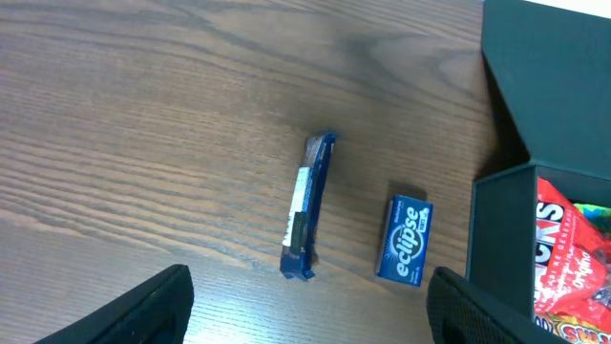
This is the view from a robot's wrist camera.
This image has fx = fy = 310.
Tell me the distance between the camera and the blue Eclipse gum pack near 410,211. Answer in a sentence.
Its depth is about 11.2 inches.

Judging by the image, how wide do you think the blue Eclipse gum pack near 410,211 is? Tell me briefly.
Roughly 1.6 inches.

How far does the blue Eclipse gum pack near 410,211 extend at its longest? Tell me briefly.
close to 3.0 inches

